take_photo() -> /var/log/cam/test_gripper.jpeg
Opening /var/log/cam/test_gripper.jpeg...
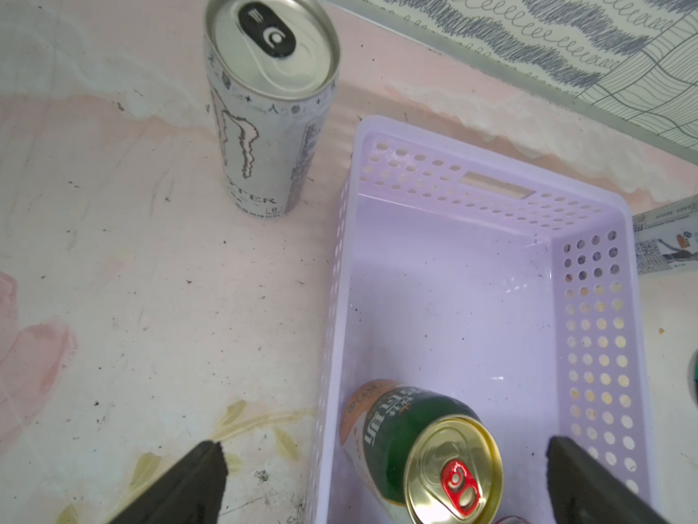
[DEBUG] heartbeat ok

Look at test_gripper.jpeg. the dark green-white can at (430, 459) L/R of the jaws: right
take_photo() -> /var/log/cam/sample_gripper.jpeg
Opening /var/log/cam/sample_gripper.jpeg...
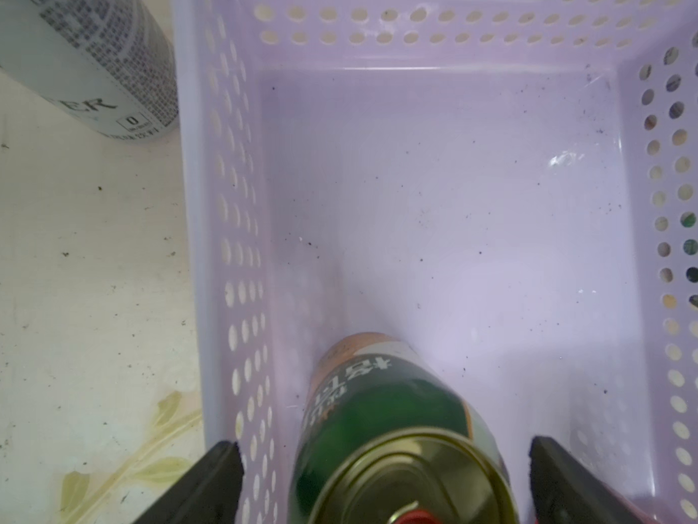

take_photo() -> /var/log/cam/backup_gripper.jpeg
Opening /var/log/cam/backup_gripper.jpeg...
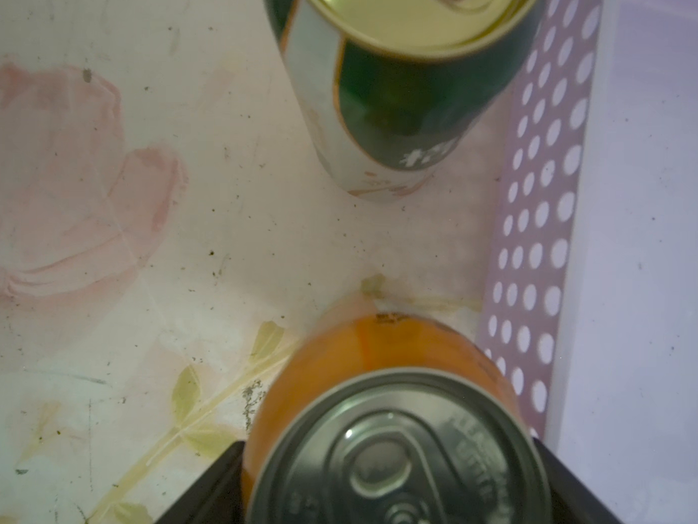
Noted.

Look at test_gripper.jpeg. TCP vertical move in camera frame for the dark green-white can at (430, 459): down
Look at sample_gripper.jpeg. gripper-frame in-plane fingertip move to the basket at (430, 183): 0.028 m right and 0.038 m up
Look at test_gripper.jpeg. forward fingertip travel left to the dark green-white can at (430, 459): 0.043 m
